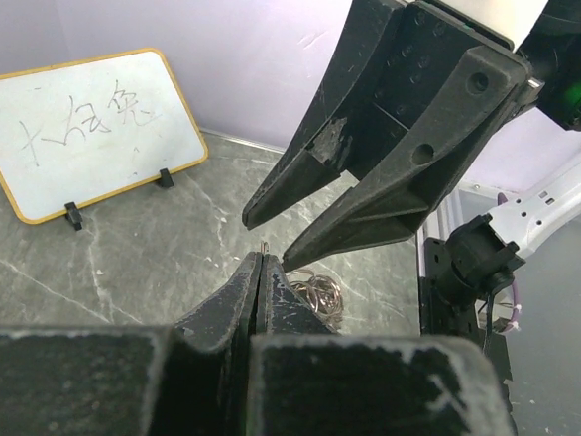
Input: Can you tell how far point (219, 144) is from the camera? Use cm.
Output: 73.5 centimetres
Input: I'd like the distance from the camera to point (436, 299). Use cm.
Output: 57.7 centimetres
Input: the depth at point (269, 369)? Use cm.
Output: 3.3 centimetres
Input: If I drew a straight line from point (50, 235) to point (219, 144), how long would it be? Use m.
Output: 0.329 metres
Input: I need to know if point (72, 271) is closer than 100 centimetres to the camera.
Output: Yes
